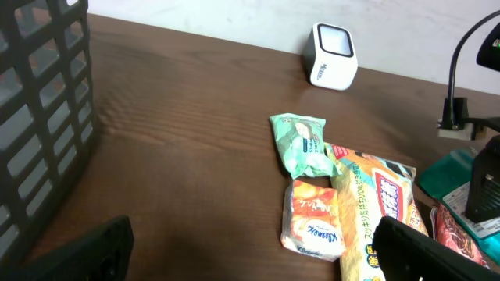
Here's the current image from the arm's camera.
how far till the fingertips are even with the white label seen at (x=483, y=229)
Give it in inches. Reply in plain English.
Ignoring sideways offset, the white label seen at (x=483, y=229) is ahead of the fingertips along the tool axis by 5.5 in.
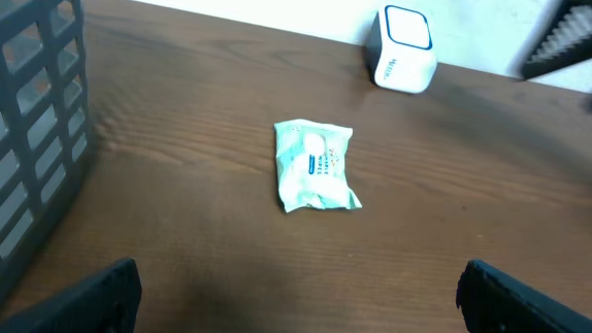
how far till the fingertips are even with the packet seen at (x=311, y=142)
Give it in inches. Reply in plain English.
Ignoring sideways offset, the packet seen at (x=311, y=142) is ahead of the fingertips along the tool axis by 8.7 in.
